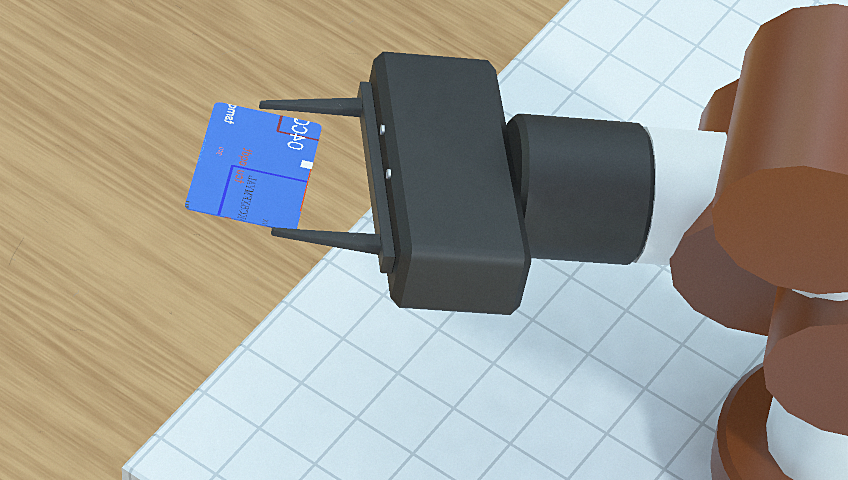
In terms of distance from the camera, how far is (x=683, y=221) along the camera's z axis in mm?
1575

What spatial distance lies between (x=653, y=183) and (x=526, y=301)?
0.578 feet

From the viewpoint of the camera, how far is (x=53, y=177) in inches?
109.47

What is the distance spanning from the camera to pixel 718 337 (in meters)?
1.719

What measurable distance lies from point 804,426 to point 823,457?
21mm

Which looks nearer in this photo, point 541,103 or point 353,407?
point 353,407

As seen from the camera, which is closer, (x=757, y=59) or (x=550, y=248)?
(x=757, y=59)

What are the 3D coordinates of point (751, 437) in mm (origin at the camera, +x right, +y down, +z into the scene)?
(165, 99, 1639)

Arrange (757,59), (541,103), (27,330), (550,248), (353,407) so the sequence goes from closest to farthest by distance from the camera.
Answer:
(757,59), (550,248), (353,407), (541,103), (27,330)

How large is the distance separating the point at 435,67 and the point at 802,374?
24.7 centimetres

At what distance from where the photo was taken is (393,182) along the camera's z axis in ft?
5.089

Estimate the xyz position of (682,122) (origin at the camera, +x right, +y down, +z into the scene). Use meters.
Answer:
(0.143, -0.065, 1.807)

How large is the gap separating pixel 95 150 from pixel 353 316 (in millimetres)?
1119

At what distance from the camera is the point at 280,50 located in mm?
2880

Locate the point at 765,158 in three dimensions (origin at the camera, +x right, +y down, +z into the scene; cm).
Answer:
(14.9, -3.5, 141.8)

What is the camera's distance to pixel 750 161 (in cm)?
142.5

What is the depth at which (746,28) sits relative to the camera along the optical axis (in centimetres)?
185.2

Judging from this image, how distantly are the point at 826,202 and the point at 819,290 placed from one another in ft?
0.207

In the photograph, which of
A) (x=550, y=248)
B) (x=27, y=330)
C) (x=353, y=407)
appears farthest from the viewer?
(x=27, y=330)

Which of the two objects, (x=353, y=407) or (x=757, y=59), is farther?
(x=353, y=407)

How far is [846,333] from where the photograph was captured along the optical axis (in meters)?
1.493

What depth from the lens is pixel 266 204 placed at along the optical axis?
1546 mm

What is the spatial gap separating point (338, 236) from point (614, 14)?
374 mm
